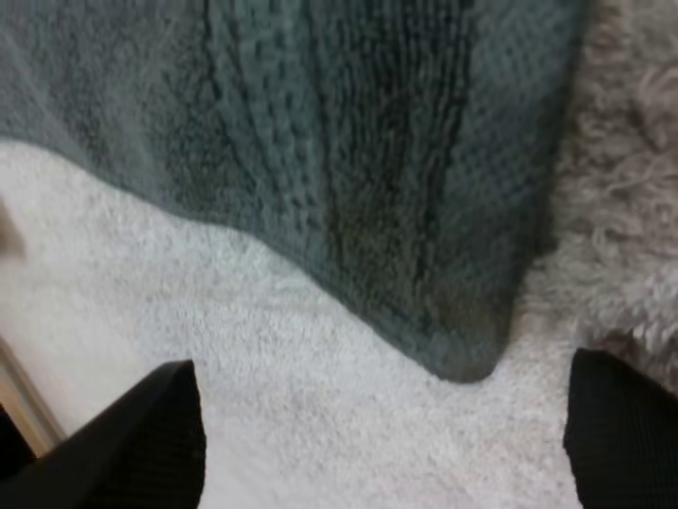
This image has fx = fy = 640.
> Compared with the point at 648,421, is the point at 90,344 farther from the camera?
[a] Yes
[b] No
a
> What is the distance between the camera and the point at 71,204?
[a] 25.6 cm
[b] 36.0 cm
a
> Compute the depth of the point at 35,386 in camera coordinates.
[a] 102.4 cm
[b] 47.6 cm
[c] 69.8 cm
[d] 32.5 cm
b
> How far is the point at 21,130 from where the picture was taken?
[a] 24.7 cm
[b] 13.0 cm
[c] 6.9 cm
a
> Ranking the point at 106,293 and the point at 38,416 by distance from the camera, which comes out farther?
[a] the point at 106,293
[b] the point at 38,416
b
